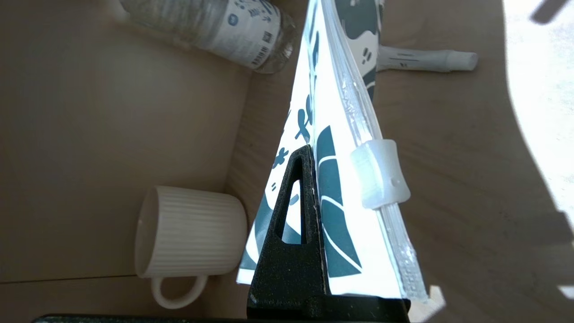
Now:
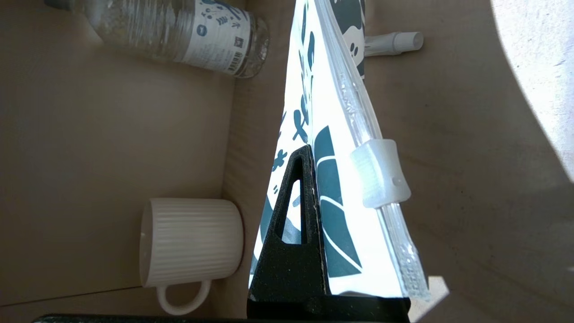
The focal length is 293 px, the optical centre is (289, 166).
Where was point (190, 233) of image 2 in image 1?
[195, 227]
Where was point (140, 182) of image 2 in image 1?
[143, 168]
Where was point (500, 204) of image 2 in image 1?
[548, 234]
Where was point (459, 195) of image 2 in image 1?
[503, 220]
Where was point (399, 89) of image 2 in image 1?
[445, 107]
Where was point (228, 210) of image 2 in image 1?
[231, 205]
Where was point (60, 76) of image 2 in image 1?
[74, 46]
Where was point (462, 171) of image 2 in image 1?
[508, 196]
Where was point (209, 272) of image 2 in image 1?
[208, 267]
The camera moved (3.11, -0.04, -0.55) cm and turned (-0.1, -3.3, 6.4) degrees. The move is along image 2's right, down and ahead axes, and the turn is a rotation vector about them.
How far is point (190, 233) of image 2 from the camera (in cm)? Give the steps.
Same point in image 1: (195, 227)
Lens distortion: small
With the camera's turn undone = (195, 227) rotated by (0.1, 3.3, -6.4) degrees = (220, 235)
Parallax in x = 220 - 190 = 30 px
Pixels from centre = 220 - 289 = -69 px
Depth = (focal length · move right - pixels from centre · move ahead) / parallax = (293 · 3.11 - (-69) · (-0.55)) / 30 = (911.23 - 37.95) / 30 = 873.28 / 30 = 29.1 cm
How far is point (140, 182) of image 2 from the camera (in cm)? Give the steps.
Same point in image 1: (143, 168)
Lens distortion: small
With the camera's turn undone = (143, 168) rotated by (0.1, 3.3, -6.4) degrees = (165, 182)
Parallax in x = 165 - 140 = 25 px
Pixels from centre = 165 - 289 = -124 px
Depth = (focal length · move right - pixels from centre · move ahead) / parallax = (293 · 3.11 - (-124) · (-0.55)) / 25 = (911.23 - 68.2) / 25 = 843.03 / 25 = 33.7 cm
